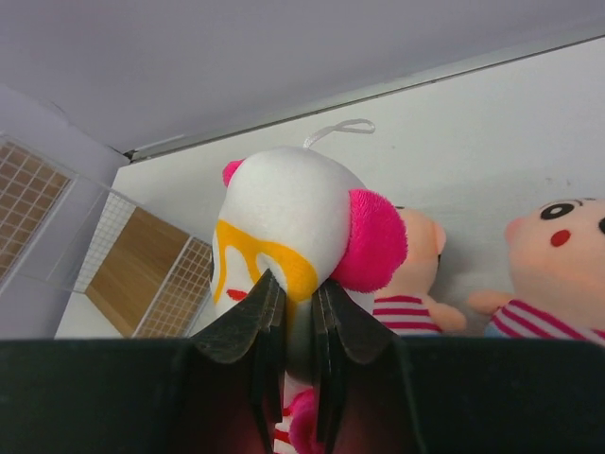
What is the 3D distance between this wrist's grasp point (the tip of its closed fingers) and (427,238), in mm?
216

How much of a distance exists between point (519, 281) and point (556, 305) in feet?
0.110

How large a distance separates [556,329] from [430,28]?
391mm

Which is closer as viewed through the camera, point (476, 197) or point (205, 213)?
point (476, 197)

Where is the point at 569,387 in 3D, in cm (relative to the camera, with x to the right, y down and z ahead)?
(2.2, 1.3, 3.0)

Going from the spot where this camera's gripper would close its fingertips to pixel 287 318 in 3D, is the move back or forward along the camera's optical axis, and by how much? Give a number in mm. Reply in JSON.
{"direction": "back", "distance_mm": 32}

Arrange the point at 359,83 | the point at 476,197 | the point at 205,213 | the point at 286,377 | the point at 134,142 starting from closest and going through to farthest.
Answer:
the point at 286,377 → the point at 476,197 → the point at 359,83 → the point at 205,213 → the point at 134,142

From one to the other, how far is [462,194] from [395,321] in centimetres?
17.7

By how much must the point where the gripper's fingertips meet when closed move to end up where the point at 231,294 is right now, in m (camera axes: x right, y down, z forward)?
(-0.026, 0.010, 0.007)

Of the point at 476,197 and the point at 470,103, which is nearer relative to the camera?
the point at 476,197

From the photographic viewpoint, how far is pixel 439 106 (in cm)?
47.3

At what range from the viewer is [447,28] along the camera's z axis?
469 millimetres

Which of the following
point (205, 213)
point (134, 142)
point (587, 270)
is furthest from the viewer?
point (134, 142)

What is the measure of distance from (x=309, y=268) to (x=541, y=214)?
0.826 feet

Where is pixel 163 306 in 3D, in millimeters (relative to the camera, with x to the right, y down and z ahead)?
(-210, 124, 567)

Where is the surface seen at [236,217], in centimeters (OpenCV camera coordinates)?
(-2.4, -0.3, 13.9)

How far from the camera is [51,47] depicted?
1.988ft

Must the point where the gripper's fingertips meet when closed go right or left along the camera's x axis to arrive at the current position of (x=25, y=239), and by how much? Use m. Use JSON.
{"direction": "left", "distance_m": 0.261}

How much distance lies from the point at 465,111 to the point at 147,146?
67.8 centimetres

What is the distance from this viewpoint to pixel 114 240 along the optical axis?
723 mm

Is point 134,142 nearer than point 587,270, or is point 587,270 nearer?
point 587,270

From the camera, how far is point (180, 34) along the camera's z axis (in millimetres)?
541

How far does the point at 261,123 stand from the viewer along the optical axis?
0.663m

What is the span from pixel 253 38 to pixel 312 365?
522 mm

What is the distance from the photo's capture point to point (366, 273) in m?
0.130

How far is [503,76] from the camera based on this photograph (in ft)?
1.451

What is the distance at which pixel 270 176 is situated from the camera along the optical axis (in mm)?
133
